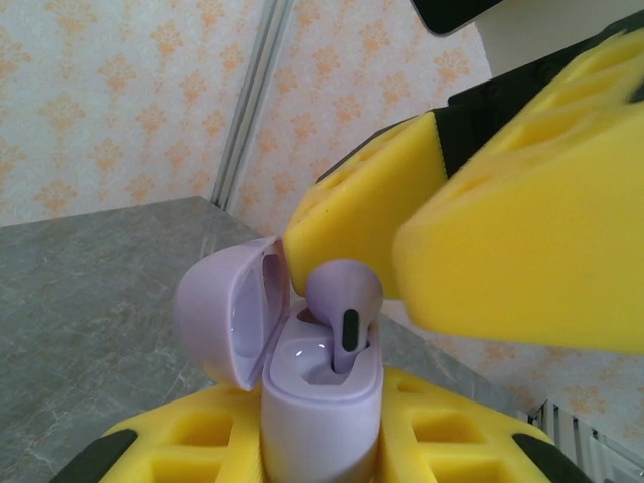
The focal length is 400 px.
Is it pixel column 272, row 362 or pixel column 542, row 347 that's closer to the camera?
Answer:
It's pixel column 272, row 362.
Is it pixel column 592, row 437 or the pale lilac charging case at column 322, row 396 that's closer to the camera?
Answer:
It's the pale lilac charging case at column 322, row 396.
Is it pixel column 265, row 196 or the lilac earbud at column 342, row 297 that's closer to the camera?
Answer:
It's the lilac earbud at column 342, row 297.
Is it pixel column 543, row 139 or pixel column 271, row 229 that's closer to the camera?
Answer:
It's pixel column 543, row 139.
